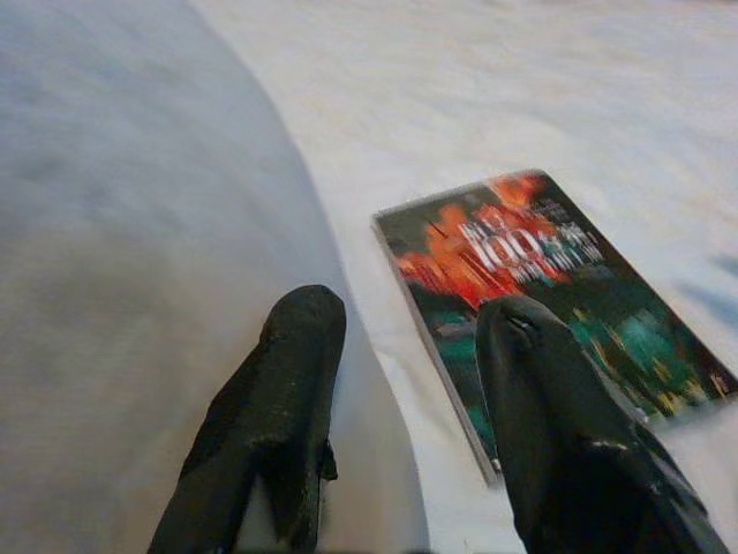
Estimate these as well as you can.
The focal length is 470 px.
Query: What's the depth of pixel (392, 253) in this frame? (in centimetres)
Result: ~35.5 cm
Query: Length of the straight line joining pixel (392, 263) and pixel (484, 480)? (in centimetres)
Result: ~16.3 cm
Query: Could you estimate how far pixel (484, 480) is from the camera? (in centimetres)
Result: ~24.7 cm
Query: What's the camera's distance to pixel (691, 456)? (in centimetres)
Result: ~26.4 cm
Query: Tell me the distance between the camera and pixel (632, 338). (in centimetres)
Result: ~28.9 cm
Query: Does pixel (368, 184) appear deeper in the image than pixel (392, 263)? Return a boolean.
Result: true
